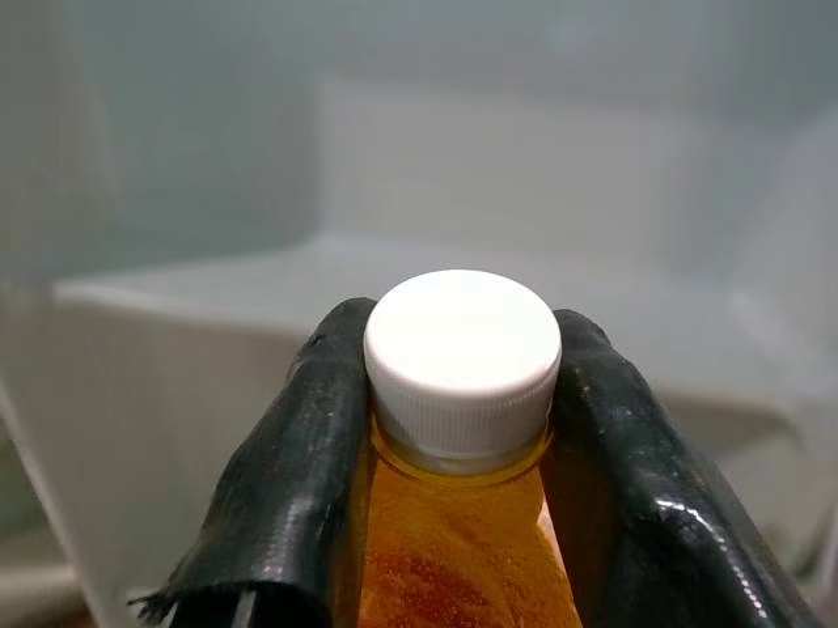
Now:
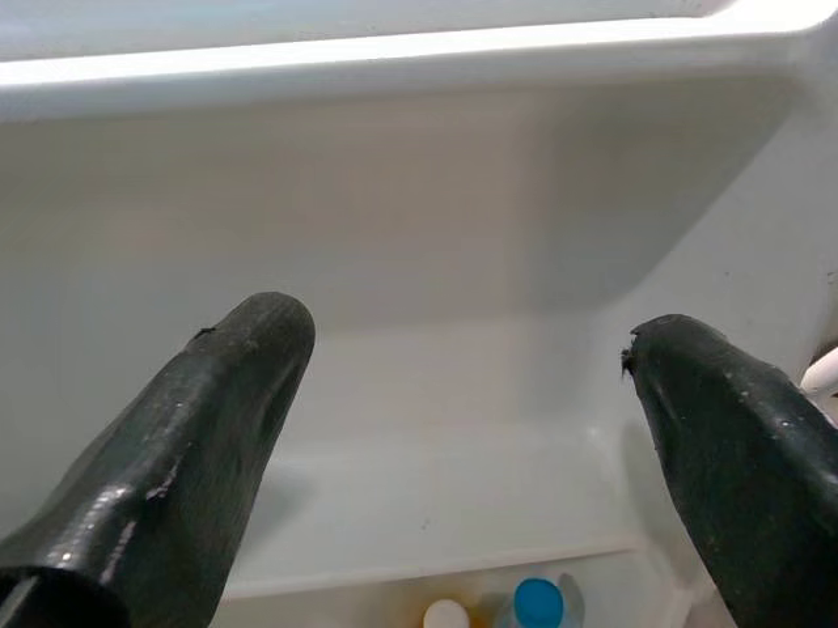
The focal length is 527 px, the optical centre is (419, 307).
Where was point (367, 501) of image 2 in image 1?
hidden
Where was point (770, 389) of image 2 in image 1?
on the gripper
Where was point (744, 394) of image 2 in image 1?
on the gripper
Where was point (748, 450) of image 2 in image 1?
on the gripper
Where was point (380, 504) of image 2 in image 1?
hidden
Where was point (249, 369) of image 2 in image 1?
on the gripper
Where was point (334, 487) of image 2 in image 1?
hidden
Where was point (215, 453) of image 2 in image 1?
on the gripper
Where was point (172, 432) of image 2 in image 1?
on the gripper
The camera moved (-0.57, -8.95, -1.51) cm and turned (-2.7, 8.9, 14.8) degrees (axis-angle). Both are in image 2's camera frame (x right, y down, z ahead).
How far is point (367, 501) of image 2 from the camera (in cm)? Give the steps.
In image 1: hidden, so can't triangulate
Estimated depth: about 22.9 cm
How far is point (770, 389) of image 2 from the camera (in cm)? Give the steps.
In image 1: it moves with the camera, so can't triangulate
Estimated depth: about 6.8 cm
